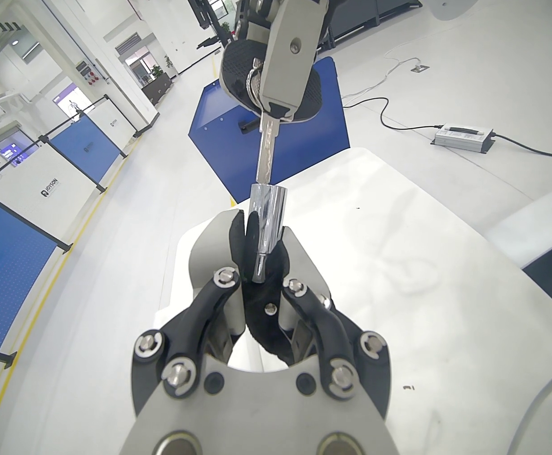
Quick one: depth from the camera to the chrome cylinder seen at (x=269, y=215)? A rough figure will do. 11 centimetres
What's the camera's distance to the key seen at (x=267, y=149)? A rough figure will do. 12 centimetres
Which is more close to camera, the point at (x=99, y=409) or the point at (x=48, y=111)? The point at (x=99, y=409)
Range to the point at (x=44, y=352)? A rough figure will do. 149 centimetres
